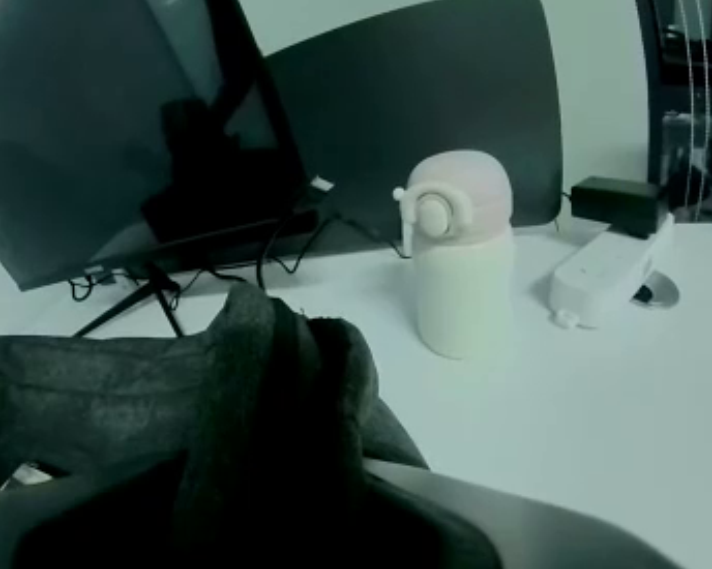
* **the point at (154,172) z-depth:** 22.4 centimetres
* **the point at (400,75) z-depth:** 29.3 centimetres
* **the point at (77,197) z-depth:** 24.3 centimetres
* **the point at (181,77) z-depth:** 17.8 centimetres
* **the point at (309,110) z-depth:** 32.1 centimetres
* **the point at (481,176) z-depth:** 17.7 centimetres
